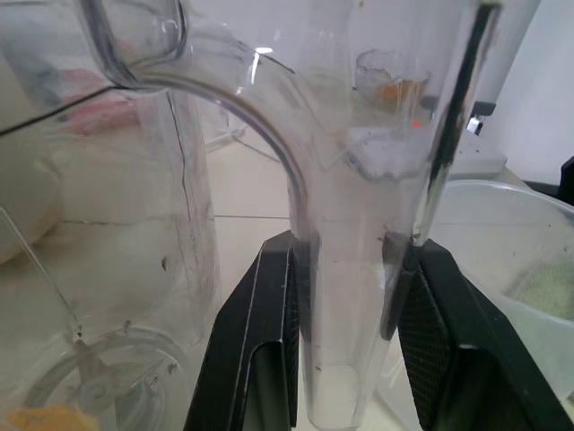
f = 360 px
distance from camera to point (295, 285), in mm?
Looking through the camera, point (295, 285) is about 73 millimetres away.
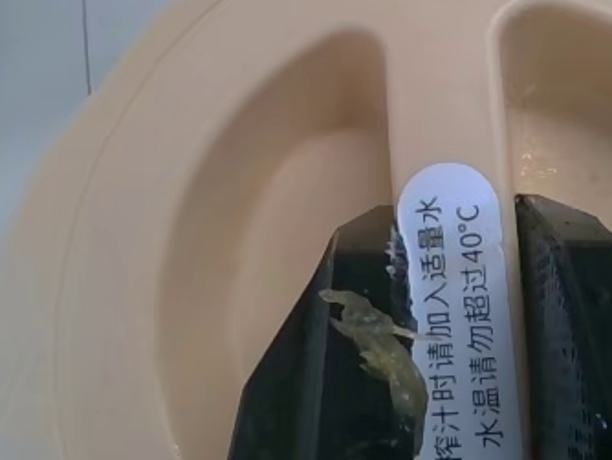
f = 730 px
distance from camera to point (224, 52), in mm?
Looking through the camera, point (224, 52) is about 109 millimetres away.
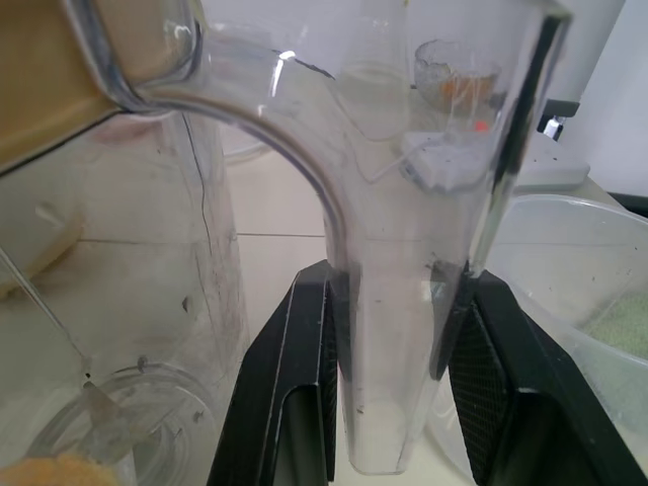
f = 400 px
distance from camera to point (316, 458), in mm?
Looking through the camera, point (316, 458) is about 66 millimetres away.
